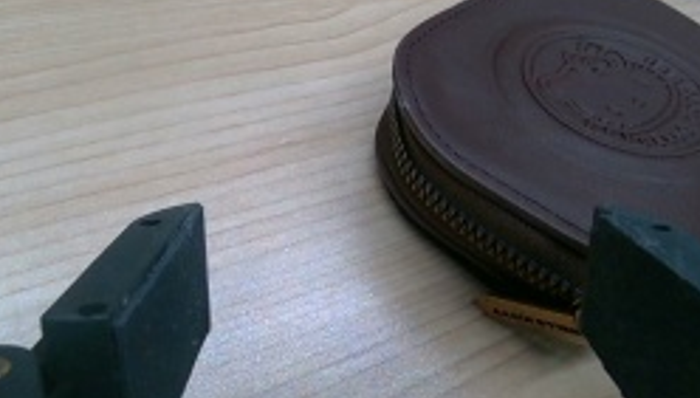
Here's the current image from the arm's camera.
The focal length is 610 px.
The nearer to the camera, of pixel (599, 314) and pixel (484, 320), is pixel (599, 314).
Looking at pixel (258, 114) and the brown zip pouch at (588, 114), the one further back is pixel (258, 114).
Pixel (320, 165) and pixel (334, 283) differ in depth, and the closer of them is pixel (334, 283).
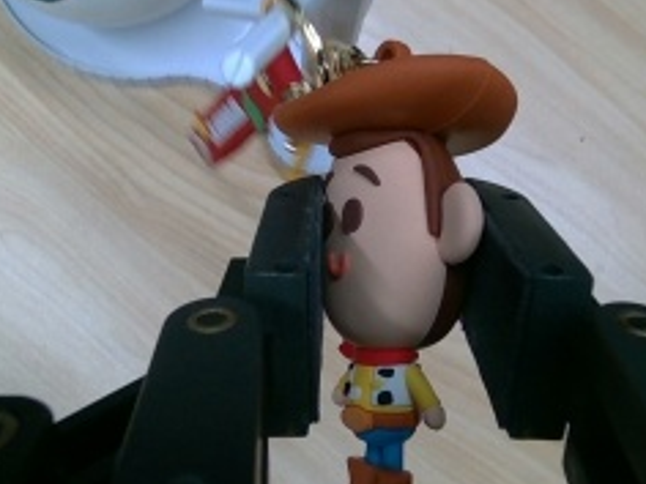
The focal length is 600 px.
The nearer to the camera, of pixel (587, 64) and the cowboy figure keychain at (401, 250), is the cowboy figure keychain at (401, 250).
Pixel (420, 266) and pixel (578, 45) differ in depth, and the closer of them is pixel (420, 266).
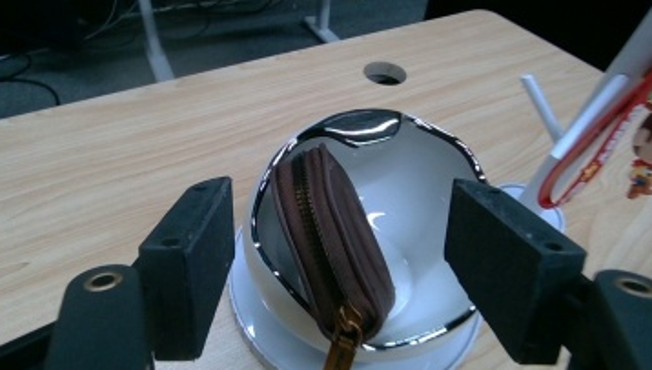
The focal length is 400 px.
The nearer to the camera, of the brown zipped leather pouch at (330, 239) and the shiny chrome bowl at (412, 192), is the brown zipped leather pouch.
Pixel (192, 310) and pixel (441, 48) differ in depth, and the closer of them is pixel (192, 310).
